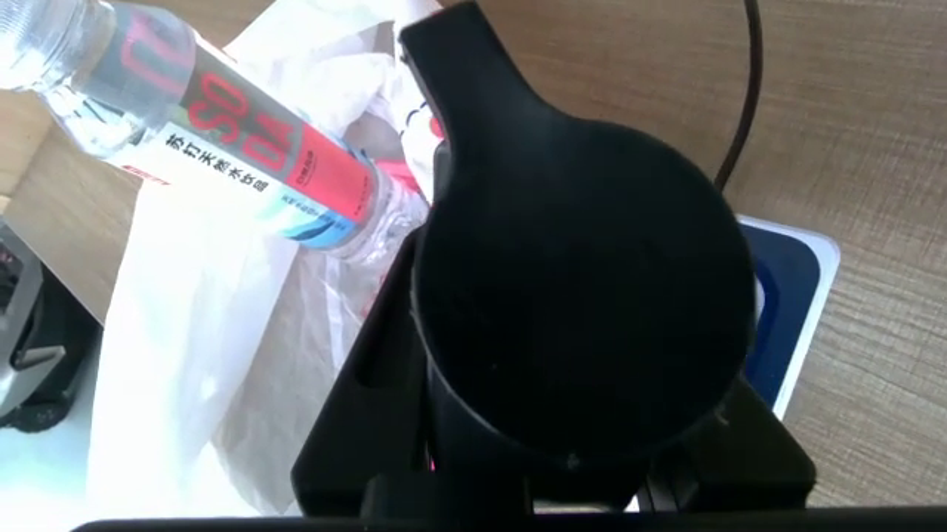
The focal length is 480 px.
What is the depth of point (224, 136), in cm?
18.4
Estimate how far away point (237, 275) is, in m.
0.305
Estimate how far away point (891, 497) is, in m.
0.174
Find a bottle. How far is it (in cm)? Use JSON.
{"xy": [153, 101], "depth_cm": 16.4}
